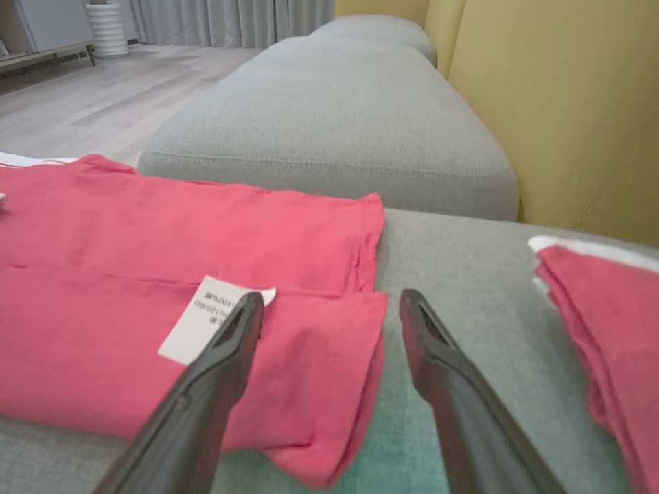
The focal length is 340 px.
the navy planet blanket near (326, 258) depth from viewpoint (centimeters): navy planet blanket not found
